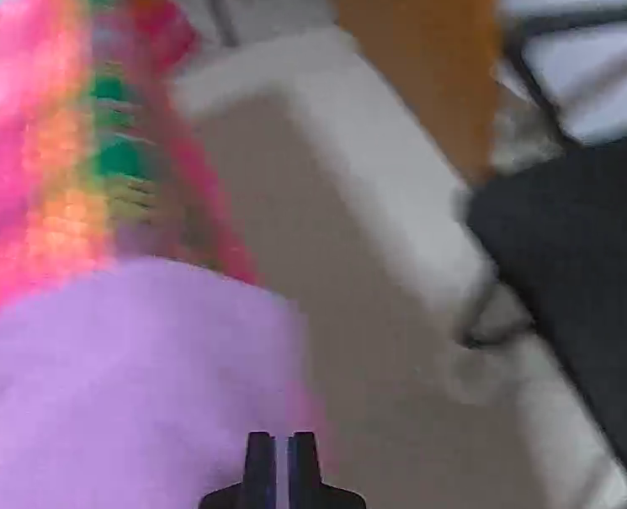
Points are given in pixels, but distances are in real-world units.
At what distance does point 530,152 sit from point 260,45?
1062mm

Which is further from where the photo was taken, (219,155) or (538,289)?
(219,155)

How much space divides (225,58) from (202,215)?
1.71m

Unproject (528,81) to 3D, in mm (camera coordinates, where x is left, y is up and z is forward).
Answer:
(-253, 209, 555)

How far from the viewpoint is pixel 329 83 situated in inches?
60.50

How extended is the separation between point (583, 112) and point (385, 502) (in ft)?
2.83

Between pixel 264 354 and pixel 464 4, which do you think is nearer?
pixel 264 354

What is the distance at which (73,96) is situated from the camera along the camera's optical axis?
277 mm

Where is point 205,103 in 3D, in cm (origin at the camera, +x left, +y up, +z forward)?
(34.0, 49.4, 160.4)

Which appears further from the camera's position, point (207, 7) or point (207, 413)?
point (207, 7)

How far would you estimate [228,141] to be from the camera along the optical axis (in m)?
1.44

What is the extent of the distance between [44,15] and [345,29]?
1.44 meters

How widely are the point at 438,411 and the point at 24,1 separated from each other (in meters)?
0.89

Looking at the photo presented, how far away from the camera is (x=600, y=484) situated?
717 millimetres

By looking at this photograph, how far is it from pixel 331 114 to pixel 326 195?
1.073 feet

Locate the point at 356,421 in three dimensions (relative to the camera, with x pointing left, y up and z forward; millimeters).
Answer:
(-77, -290, 877)

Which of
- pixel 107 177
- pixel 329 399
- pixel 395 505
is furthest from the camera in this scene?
pixel 329 399

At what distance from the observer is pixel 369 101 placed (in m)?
1.44

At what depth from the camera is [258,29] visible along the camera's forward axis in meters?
1.75

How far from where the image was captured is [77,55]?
0.32m

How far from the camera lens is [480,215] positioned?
57.3 centimetres

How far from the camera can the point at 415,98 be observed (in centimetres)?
132.3

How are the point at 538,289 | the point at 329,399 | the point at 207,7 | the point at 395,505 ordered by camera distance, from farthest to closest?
the point at 207,7
the point at 329,399
the point at 395,505
the point at 538,289
